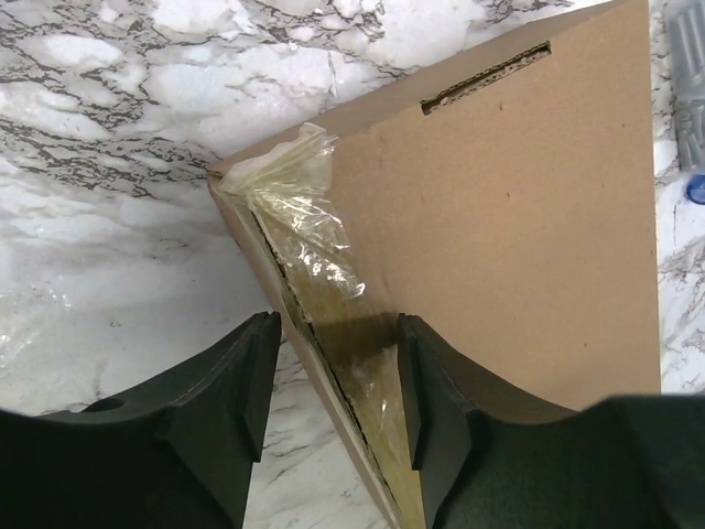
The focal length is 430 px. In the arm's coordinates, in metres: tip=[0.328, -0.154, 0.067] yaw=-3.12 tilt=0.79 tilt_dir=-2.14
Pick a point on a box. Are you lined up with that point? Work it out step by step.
Box: at (490, 193)
Spot straight below the gripper: (336, 324)
Gap right in the image ≈ 0.057 m
Gap up in the image ≈ 0.043 m
Image right, in the arm's axes = (cos(yaw), sin(yaw)) = (cos(-3.12), sin(-3.12)) = (-1.000, -0.022)
Image up, in the arm's axes = (-sin(yaw), cos(yaw)) = (0.022, -1.000)
Move = gap right × image right + gap up × image up = 0.057 × (-1.000, -0.022) + 0.043 × (0.022, -1.000) = (-0.056, -0.044) m
New position = tip + move = (0.328, -0.154) + (-0.056, -0.044) = (0.272, -0.198) m
Length of the move = √((-0.056)² + (-0.044)²) = 0.071 m
Lined up (within 0.02 m)? 0.071 ≥ 0.02, so no
